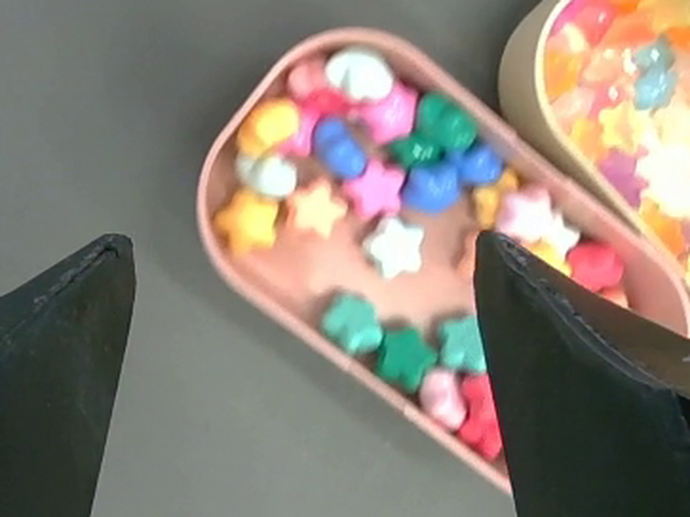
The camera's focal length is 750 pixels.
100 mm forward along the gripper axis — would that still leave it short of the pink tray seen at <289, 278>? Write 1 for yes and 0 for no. 0
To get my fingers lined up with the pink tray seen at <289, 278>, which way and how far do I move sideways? Left by 4 mm
